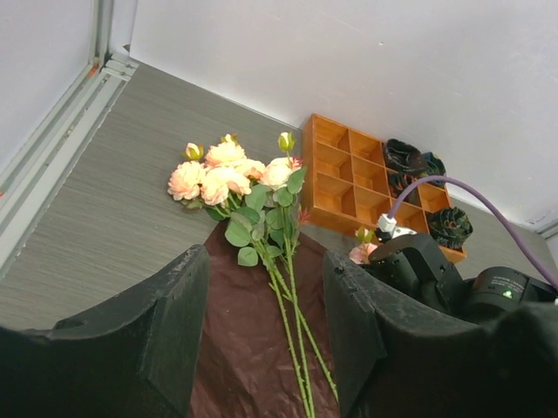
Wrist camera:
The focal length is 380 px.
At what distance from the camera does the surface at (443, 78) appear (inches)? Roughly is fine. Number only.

29

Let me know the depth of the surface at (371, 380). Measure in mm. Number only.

77

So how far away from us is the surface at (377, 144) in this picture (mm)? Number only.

848

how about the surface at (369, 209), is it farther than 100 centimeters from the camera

no

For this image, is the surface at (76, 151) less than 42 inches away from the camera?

yes

